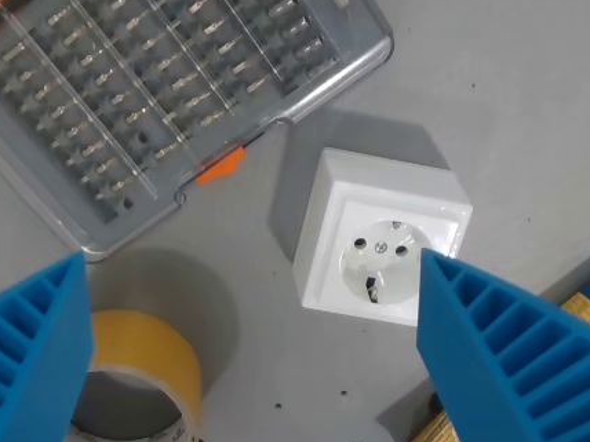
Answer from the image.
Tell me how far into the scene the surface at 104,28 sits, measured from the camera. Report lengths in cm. Approx. 34.7 centimeters
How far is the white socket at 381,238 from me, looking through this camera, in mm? Approx. 372 millimeters
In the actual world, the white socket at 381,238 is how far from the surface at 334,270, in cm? Approx. 2.8 centimeters
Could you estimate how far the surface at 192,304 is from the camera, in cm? Approx. 41.7 centimeters
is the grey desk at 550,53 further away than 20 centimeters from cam Yes
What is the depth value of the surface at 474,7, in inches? Approx. 14.6 inches
